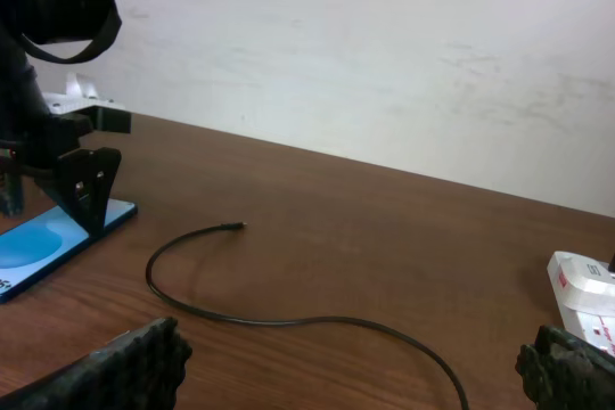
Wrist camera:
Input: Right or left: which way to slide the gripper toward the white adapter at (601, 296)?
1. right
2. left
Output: 1
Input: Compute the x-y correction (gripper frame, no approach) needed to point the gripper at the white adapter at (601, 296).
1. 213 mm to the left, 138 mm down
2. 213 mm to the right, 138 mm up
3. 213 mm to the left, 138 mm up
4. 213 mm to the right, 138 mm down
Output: 4
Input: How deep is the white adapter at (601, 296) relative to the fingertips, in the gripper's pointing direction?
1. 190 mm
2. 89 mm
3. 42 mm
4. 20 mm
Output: 1
